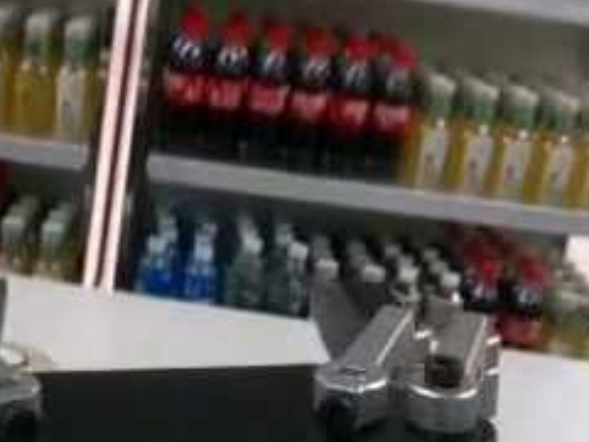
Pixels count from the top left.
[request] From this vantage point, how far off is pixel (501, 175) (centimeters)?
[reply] It's 145.4cm away.
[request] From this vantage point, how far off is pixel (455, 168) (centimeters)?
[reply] It's 143.9cm away.
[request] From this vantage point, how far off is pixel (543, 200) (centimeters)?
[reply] It's 147.2cm away.
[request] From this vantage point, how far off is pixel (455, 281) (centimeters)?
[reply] It's 147.8cm away.
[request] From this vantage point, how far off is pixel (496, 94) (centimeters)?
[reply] It's 142.5cm away.
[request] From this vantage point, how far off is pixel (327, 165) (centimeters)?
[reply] It's 142.2cm away.
